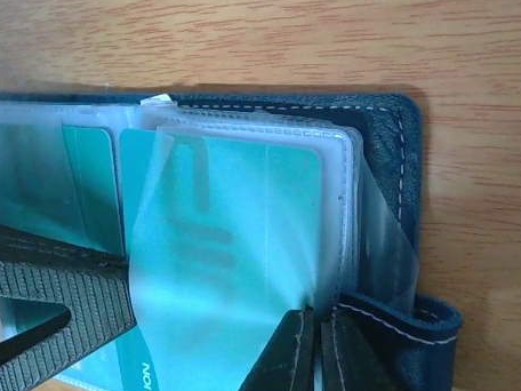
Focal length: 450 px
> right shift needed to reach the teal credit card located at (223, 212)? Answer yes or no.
No
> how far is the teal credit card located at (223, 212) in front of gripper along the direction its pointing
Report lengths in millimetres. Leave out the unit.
14
